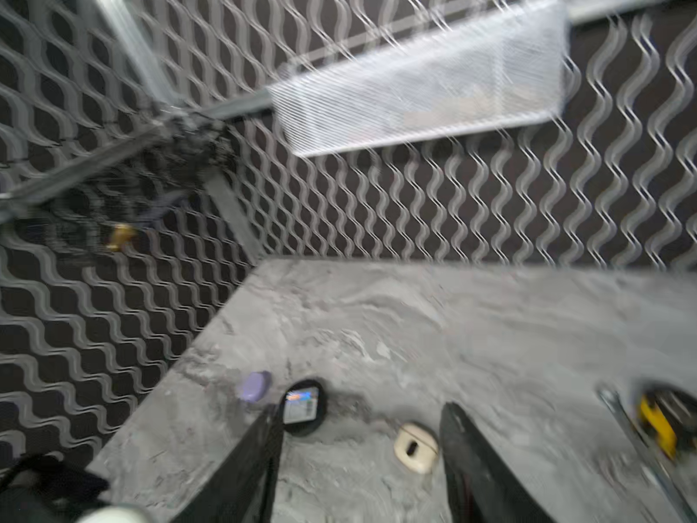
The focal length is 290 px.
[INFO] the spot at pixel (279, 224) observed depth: 0.861 m.
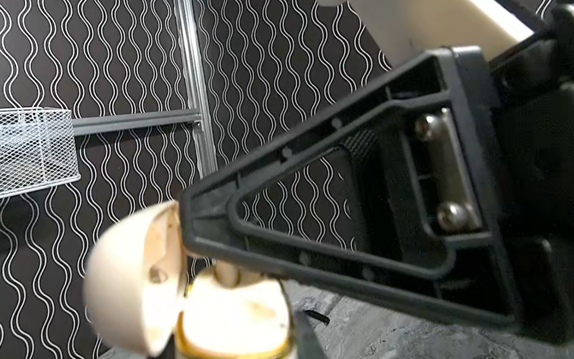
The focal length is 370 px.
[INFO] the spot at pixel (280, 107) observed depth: 0.899 m.
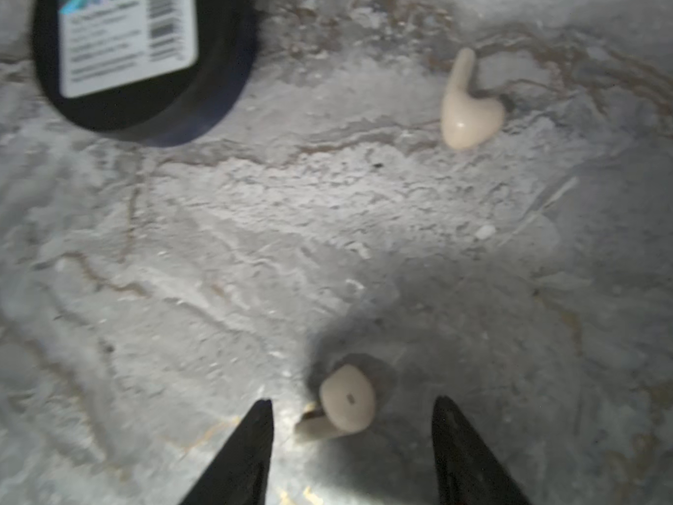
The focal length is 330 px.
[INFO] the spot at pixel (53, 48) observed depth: 0.121 m.
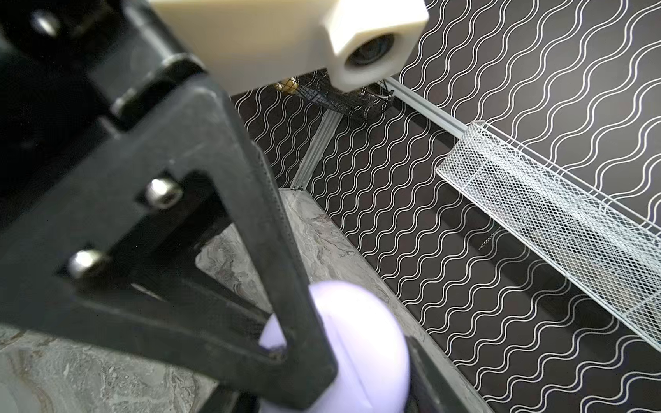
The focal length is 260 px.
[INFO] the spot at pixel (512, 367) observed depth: 0.566 m.
